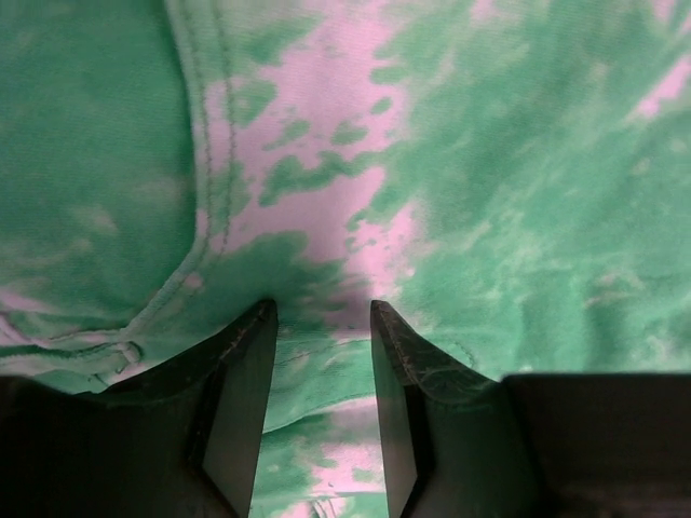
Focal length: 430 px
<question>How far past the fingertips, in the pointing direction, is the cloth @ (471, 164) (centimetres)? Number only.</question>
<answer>2.0</answer>
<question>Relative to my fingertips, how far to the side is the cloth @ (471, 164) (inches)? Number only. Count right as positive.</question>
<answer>1.8</answer>
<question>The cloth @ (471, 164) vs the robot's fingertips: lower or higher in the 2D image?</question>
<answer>higher</answer>
